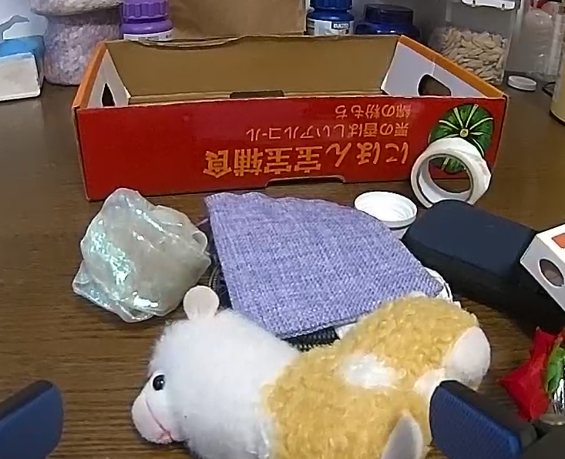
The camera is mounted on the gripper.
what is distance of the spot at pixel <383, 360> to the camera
Roughly 193 mm.
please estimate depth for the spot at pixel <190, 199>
Roughly 407 mm.
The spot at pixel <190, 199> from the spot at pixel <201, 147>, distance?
Roughly 39 mm.
